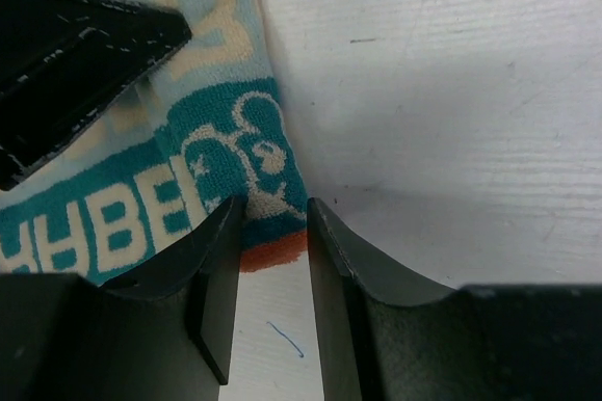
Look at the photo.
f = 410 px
L/R of the towel at <193, 138> w.r.t. gripper:
Left
the towel at <193, 138> offset from fingertips along pointing direction:
2.7 cm
